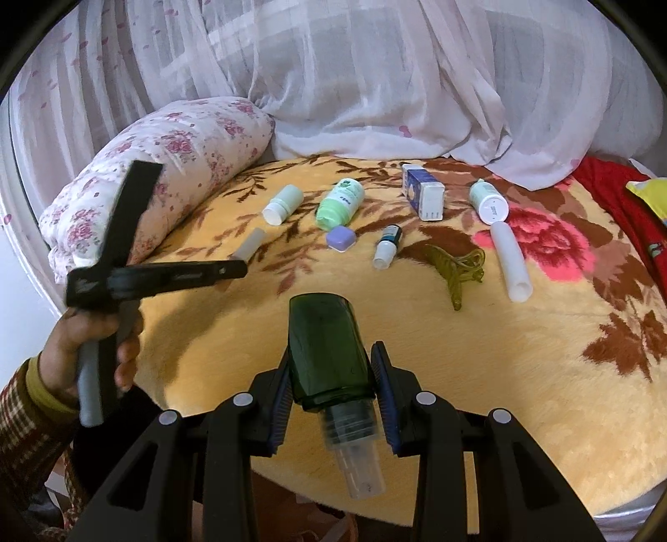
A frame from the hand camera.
[request] Taking depth into account, what's the distance between the dark green spray bottle at (327, 350) and point (264, 115)? I need it in inches. If something is missing from the image, reply "missing".
[reply] 31.0 inches
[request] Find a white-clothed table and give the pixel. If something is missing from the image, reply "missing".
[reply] missing
